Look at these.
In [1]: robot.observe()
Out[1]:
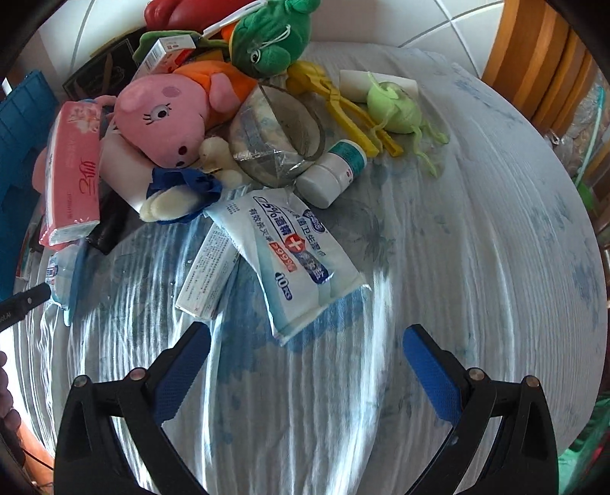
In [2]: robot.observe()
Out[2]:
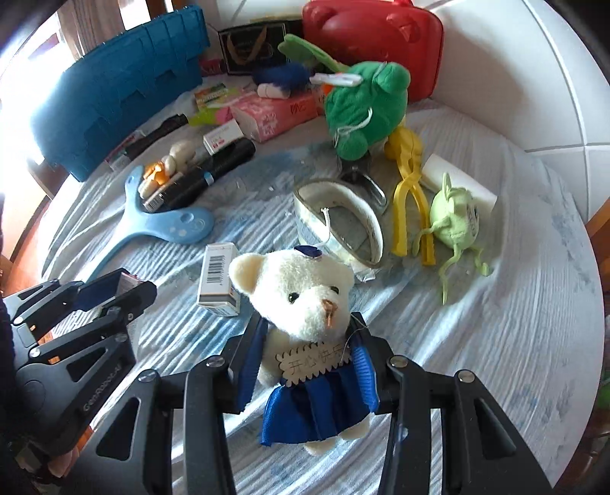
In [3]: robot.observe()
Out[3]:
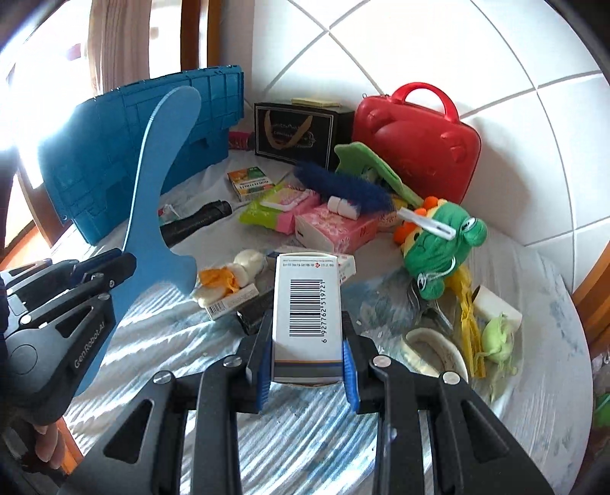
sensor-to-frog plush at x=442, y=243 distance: 0.25 meters.
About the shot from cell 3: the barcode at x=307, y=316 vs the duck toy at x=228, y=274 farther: The duck toy.
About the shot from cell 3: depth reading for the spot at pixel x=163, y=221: 0.40 meters.
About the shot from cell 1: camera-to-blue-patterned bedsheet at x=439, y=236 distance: 0.18 meters.
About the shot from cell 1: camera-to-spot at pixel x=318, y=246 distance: 0.15 meters.
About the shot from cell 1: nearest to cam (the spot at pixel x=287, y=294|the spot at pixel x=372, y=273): The spot at pixel x=287, y=294.
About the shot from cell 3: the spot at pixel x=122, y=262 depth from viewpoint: 0.13 meters.
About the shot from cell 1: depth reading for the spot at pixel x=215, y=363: 0.15 meters.
